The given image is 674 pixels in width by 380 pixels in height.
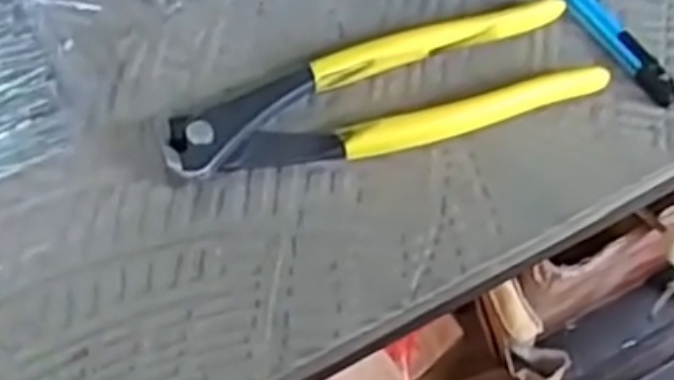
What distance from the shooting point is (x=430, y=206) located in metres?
0.366

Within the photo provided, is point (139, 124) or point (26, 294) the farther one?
point (139, 124)

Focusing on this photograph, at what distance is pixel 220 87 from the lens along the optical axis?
1.270ft

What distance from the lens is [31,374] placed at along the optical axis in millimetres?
327

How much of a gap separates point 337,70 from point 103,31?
0.095m

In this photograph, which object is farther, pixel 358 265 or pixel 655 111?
pixel 655 111

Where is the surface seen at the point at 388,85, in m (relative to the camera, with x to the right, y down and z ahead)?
(0.020, -0.040, 0.392)

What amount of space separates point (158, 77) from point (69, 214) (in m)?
0.065

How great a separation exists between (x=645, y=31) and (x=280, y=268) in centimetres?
18.0

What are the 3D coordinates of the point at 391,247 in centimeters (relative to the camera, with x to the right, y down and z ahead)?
(1.9, 2.0, 35.8)

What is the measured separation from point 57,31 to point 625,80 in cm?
22.1

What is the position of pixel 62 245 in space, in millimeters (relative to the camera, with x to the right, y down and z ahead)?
(-95, 19, 351)

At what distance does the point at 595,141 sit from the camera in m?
0.385

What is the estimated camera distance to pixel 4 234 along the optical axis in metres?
0.353

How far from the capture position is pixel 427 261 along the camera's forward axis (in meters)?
0.355

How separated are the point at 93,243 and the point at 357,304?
0.094 metres

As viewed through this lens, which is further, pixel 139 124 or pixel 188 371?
pixel 139 124

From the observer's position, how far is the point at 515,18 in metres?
0.401

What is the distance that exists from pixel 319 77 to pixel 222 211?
0.062 m

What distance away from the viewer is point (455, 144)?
0.380 metres

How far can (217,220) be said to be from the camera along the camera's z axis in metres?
0.359
